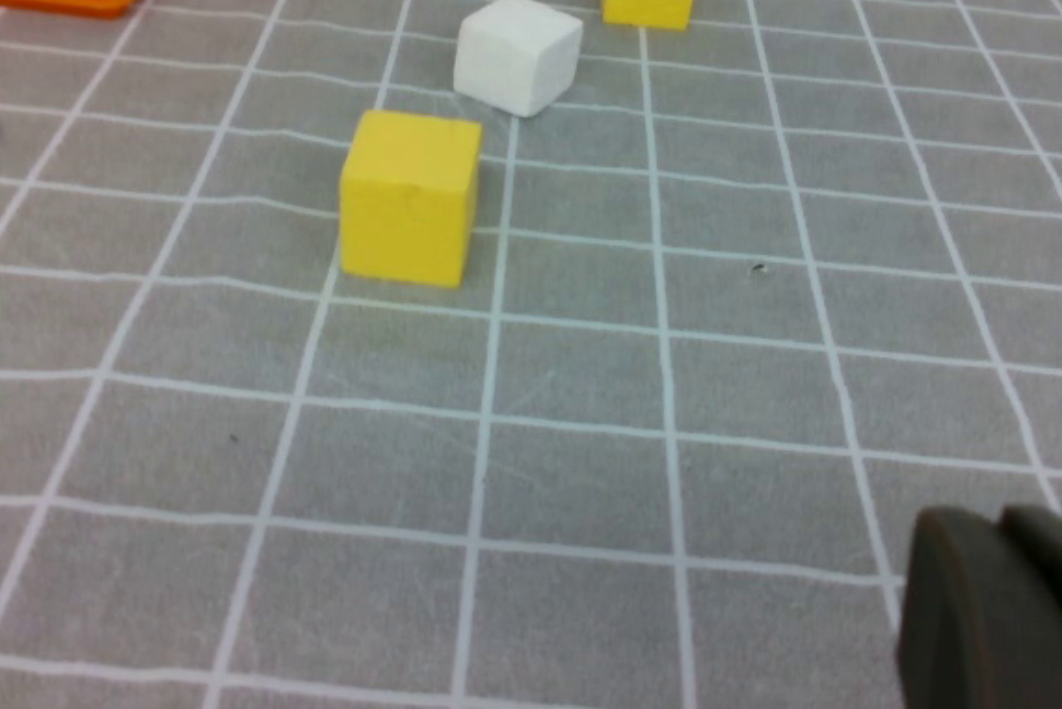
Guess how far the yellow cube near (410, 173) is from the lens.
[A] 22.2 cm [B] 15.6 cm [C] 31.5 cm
C

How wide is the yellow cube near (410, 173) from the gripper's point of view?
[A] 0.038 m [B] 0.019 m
A

